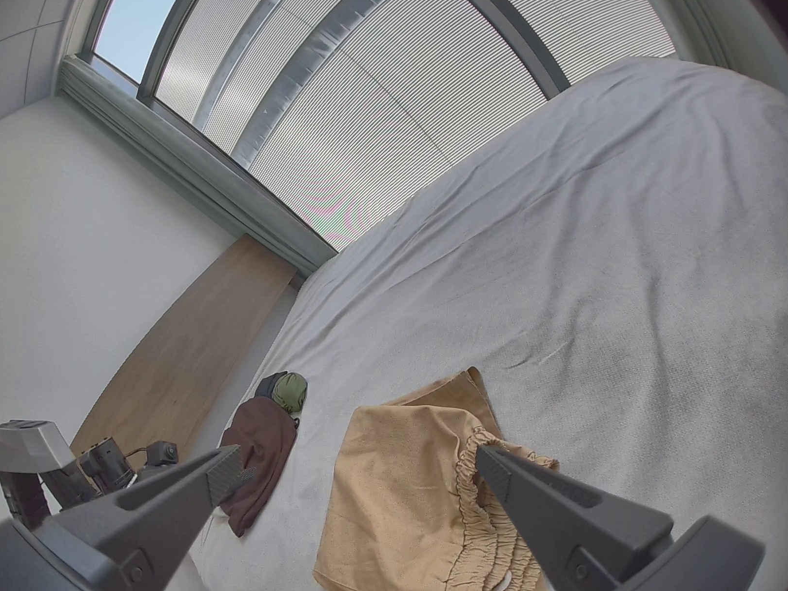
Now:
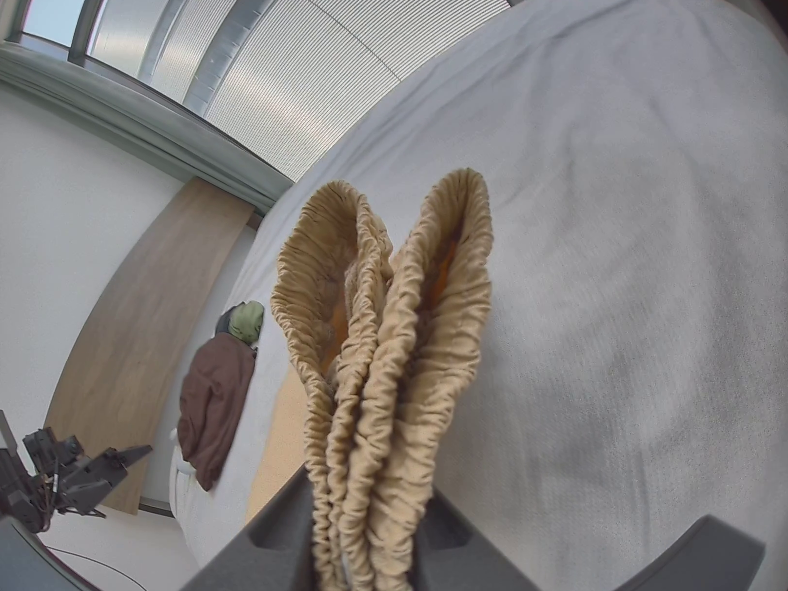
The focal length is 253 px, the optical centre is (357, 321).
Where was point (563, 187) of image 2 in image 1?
[561, 362]
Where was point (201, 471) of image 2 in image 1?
[236, 519]
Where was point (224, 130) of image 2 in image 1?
[277, 195]
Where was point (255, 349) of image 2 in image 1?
[296, 420]
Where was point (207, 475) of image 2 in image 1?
[241, 523]
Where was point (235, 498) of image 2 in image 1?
[270, 551]
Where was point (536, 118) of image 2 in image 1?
[555, 279]
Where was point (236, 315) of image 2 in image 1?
[280, 385]
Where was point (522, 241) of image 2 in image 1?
[523, 402]
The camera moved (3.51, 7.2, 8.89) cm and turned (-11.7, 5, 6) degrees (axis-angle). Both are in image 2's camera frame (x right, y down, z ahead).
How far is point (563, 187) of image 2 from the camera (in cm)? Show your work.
In image 1: (561, 362)
Lens distortion: too large to triangulate
Depth by eye ≈ 13.6 cm
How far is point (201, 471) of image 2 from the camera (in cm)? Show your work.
In image 1: (236, 519)
Lens distortion: too large to triangulate
Depth by eye ≈ 36.7 cm
